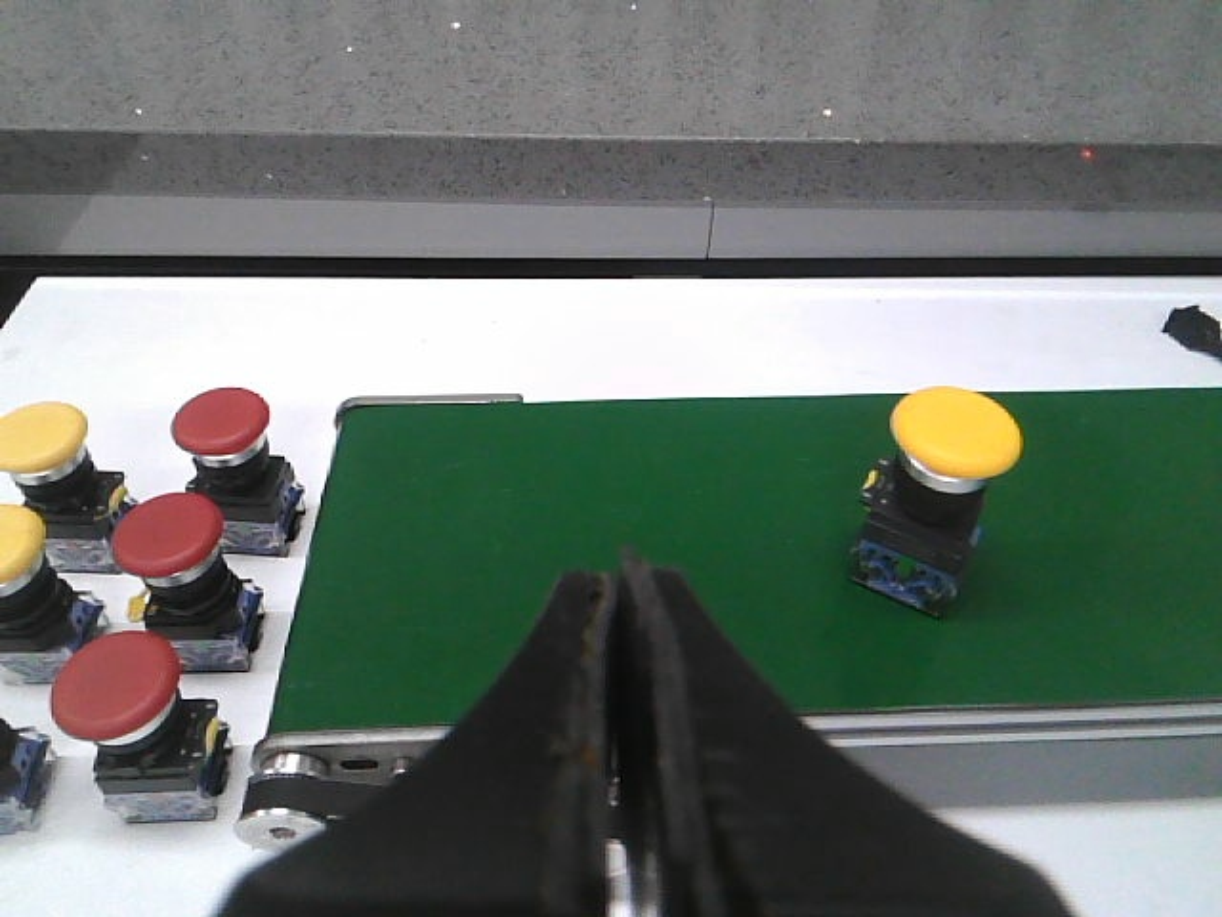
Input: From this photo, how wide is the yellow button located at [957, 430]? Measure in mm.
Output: 39 millimetres.
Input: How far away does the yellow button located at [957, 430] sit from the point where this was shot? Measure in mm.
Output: 297 millimetres.
